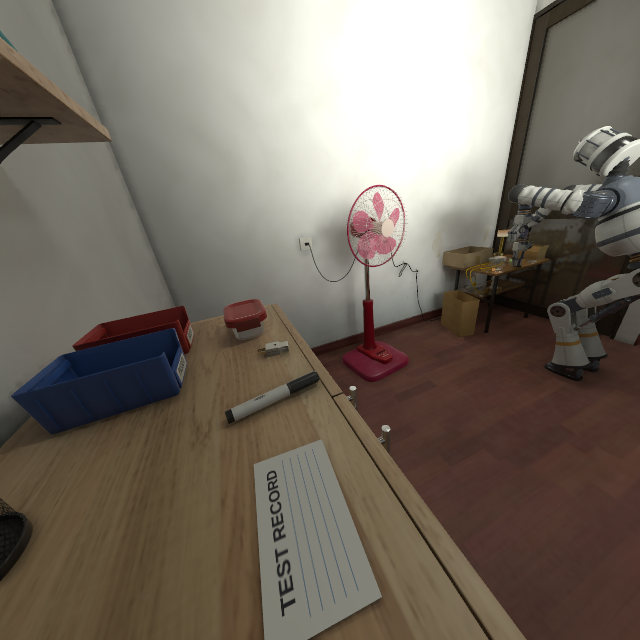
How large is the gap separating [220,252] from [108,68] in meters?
0.822

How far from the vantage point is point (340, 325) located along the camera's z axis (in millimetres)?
1870

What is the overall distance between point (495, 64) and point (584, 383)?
212.9 centimetres

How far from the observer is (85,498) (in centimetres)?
23.8

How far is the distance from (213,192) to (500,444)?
73.61 inches

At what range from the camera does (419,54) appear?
55.11 inches

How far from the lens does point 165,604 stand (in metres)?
0.164

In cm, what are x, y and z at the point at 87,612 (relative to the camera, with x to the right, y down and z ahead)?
(-16.3, 20.5, 16.5)

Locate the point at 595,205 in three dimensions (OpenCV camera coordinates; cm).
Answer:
(115.8, -48.1, 98.6)

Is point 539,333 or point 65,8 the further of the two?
point 539,333

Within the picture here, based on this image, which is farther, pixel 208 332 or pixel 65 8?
pixel 65 8

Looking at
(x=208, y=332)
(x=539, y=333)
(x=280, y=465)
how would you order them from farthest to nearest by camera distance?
(x=539, y=333) → (x=208, y=332) → (x=280, y=465)

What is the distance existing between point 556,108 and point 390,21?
129.0cm

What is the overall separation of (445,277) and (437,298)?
197 mm

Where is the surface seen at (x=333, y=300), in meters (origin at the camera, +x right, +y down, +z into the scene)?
(0.102, -0.147, 1.767)

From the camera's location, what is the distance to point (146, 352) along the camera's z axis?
424 mm

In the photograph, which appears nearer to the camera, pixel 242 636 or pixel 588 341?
pixel 242 636

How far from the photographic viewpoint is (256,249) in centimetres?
144.1

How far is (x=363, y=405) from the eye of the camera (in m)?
1.352

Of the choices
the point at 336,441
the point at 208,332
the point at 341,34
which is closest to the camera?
the point at 336,441

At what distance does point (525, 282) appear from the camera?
2.048 meters

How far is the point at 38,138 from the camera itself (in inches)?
16.97

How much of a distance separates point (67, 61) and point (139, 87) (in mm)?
226
